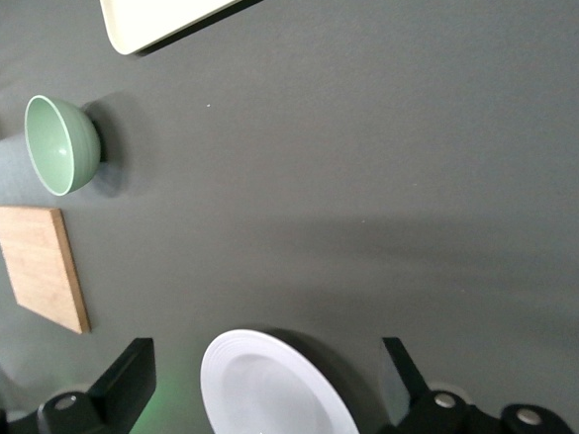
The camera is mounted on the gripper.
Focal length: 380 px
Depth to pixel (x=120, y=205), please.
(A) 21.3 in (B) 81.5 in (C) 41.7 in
A
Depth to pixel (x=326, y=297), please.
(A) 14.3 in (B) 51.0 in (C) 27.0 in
A
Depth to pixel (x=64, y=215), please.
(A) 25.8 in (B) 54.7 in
A
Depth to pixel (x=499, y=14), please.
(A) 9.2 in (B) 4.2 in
A
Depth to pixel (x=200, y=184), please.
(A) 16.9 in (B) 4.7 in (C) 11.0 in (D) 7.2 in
A
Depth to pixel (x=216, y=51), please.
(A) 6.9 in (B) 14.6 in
B
